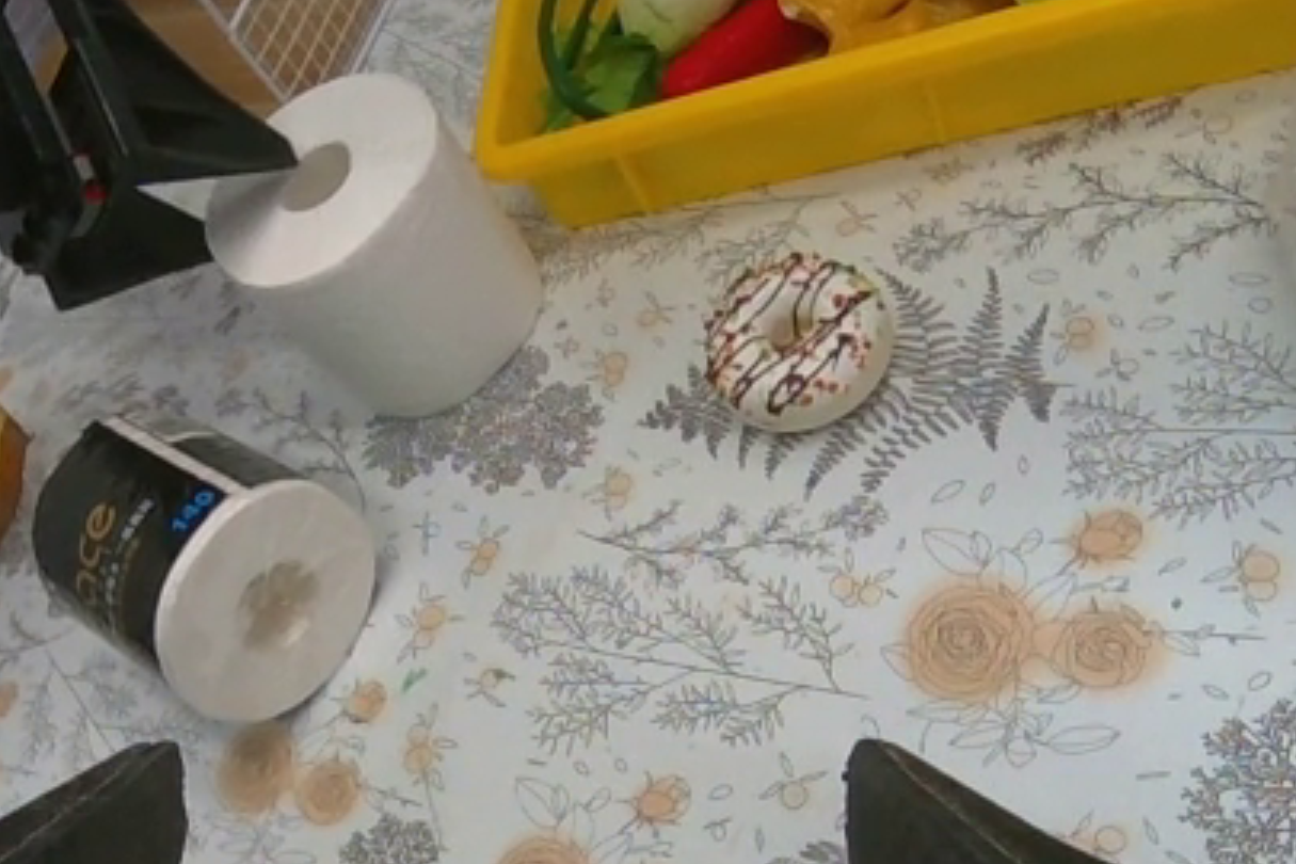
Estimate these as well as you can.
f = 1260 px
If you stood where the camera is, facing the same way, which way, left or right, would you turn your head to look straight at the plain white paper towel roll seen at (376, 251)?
left
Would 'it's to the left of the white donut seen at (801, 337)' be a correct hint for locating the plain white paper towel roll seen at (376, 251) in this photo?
yes
